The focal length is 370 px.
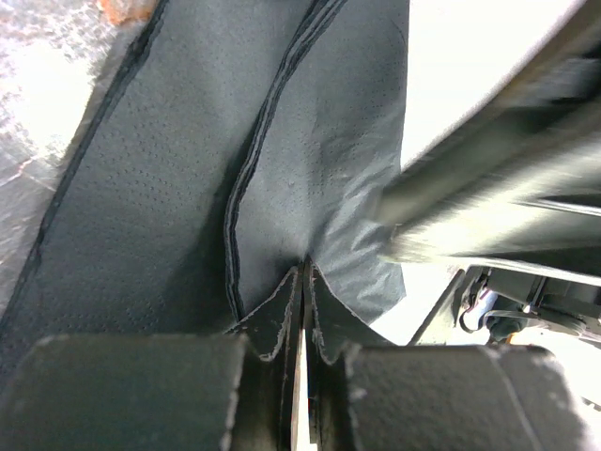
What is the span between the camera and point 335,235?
152mm

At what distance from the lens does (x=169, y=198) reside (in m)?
0.094

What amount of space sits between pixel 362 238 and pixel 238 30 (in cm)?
9.9

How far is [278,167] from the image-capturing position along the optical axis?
12.0cm

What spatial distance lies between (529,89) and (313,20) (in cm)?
6.4

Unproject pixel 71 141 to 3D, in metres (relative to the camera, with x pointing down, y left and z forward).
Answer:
(-0.018, 0.048, 0.075)

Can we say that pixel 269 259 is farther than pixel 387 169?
No

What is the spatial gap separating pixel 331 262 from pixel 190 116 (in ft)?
0.286

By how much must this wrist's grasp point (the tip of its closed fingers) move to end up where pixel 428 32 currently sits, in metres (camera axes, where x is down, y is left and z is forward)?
(-0.111, -0.060, 0.024)

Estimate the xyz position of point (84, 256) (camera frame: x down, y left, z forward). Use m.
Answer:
(0.007, 0.050, 0.083)

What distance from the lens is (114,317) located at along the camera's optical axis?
3.67 inches

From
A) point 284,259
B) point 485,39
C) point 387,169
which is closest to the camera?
point 284,259

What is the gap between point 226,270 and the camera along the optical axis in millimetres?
115

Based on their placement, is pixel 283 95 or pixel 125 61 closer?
pixel 125 61

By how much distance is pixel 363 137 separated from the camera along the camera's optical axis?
5.65 inches

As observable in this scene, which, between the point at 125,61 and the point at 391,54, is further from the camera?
the point at 391,54

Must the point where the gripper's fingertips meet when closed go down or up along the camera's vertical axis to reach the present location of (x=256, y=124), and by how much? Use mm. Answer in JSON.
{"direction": "up", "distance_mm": 49}

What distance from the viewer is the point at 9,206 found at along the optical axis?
0.230ft

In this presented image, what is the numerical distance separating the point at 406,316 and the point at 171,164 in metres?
0.263

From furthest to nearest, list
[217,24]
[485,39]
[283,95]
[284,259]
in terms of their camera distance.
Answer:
[485,39]
[284,259]
[283,95]
[217,24]

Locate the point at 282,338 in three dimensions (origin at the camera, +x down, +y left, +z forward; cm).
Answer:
(2.4, 0.5, 7.9)

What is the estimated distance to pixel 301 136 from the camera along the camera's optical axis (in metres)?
0.123

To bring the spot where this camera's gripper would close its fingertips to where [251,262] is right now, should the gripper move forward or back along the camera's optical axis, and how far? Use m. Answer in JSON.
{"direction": "back", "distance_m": 0.027}

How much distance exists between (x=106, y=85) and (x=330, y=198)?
8.6cm

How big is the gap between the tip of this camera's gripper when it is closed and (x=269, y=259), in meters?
0.024

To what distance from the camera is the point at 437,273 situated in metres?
0.342

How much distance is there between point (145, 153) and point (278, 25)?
0.052m
